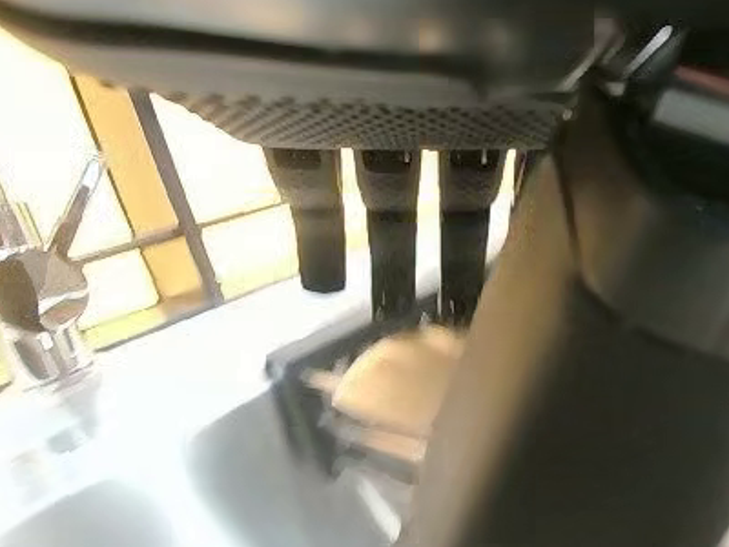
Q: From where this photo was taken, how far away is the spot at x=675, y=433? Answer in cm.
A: 5 cm
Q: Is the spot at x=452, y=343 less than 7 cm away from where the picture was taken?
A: No
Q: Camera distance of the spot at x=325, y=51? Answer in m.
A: 0.05 m
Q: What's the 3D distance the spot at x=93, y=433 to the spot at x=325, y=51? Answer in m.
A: 0.32 m
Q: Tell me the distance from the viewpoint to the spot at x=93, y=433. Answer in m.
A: 0.32 m
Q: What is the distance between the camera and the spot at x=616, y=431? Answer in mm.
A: 56 mm
